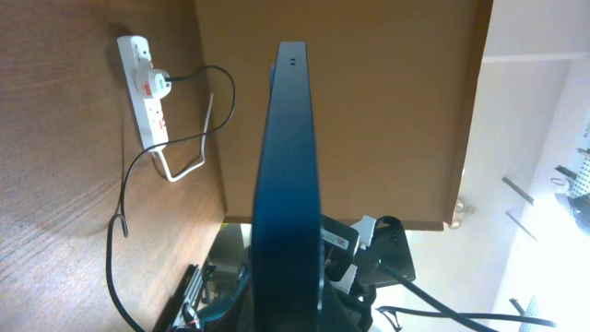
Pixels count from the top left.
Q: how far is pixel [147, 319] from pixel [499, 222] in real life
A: 296.2 cm
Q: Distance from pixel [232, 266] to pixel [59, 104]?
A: 276.3 cm
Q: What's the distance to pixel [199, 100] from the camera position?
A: 86.3 cm
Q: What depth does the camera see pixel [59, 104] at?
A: 38.3 cm
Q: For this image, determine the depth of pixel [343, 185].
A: 101.6 cm
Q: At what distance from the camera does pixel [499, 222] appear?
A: 264.6 cm
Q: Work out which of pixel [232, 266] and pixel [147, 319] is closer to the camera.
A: Pixel [147, 319]
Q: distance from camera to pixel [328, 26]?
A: 83.4 cm
